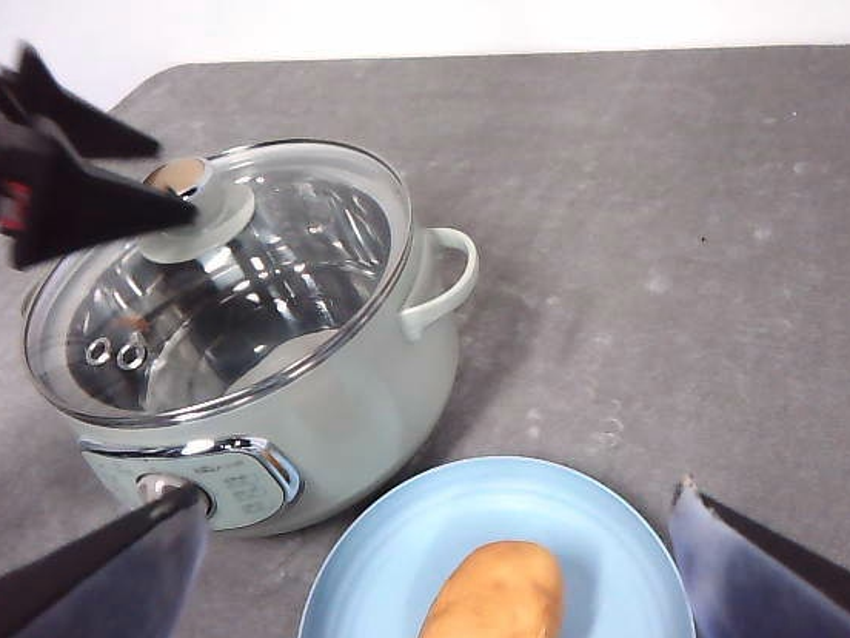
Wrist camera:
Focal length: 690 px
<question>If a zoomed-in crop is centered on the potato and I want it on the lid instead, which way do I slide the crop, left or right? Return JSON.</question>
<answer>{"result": "left"}</answer>
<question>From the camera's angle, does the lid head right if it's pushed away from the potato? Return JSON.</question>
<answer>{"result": "no"}</answer>
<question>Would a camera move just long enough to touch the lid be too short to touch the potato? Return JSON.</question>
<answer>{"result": "no"}</answer>
